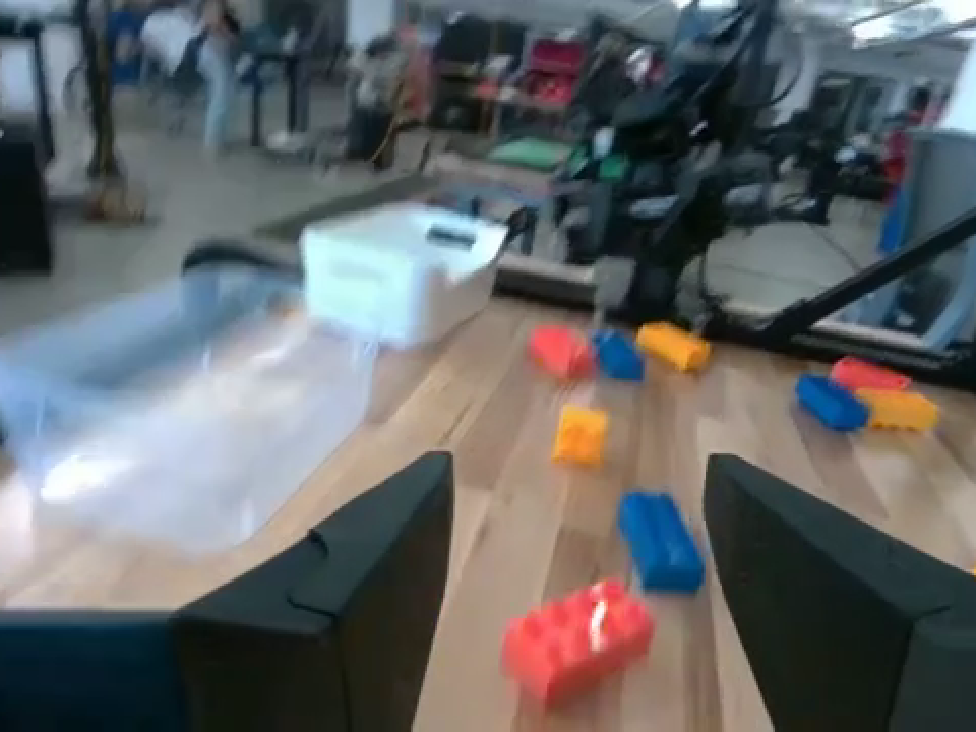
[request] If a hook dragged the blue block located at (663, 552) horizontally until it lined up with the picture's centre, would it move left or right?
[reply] Left.
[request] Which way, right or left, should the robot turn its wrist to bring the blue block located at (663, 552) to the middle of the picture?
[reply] Right.
